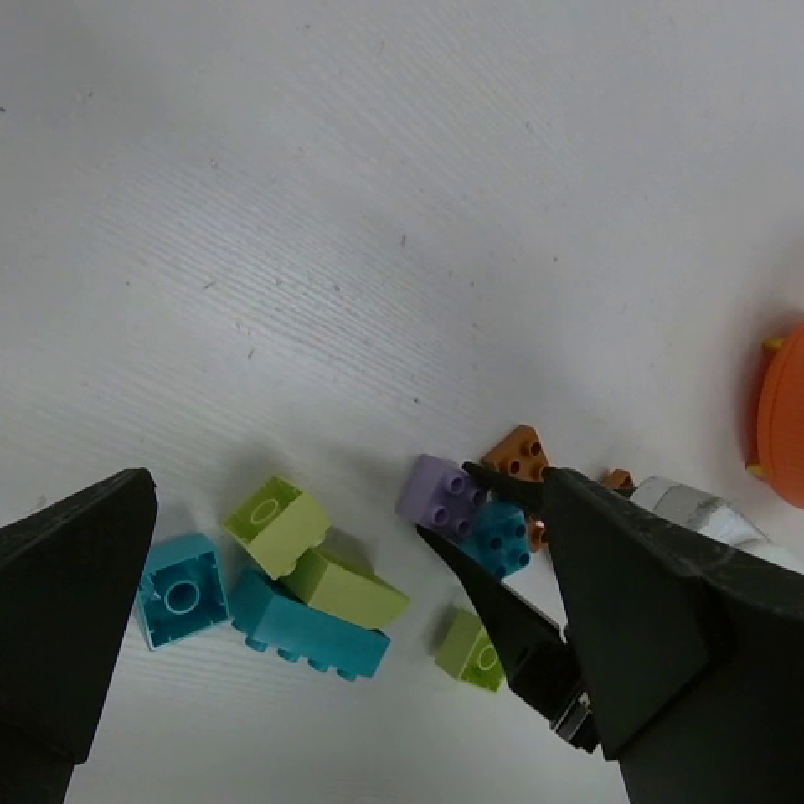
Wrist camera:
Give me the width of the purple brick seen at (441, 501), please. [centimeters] 3.5 cm
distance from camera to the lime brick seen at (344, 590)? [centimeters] 26.7 cm
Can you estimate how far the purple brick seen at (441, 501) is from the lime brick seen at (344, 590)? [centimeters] 6.5 cm
